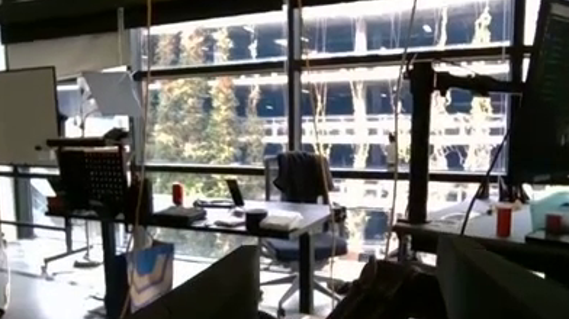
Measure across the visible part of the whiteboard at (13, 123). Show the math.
Real span ≈ 71.7 cm
Endpoints: (10, 72), (16, 164)
Span in pixels = √((16 − 10)² + (164 − 72)²) = 92 px
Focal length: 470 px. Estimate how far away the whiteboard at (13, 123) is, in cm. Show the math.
Depth = focal length × real span ÷ span in pixels = 470 × 71.7 ÷ 92 = 366.3 cm
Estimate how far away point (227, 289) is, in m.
0.076
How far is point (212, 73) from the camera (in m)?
3.739
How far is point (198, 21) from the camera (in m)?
3.740
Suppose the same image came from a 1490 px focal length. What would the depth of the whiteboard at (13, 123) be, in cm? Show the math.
Depth = focal length × real span ÷ span in pixels = 1490 × 71.7 ÷ 92 = 1161.2 cm
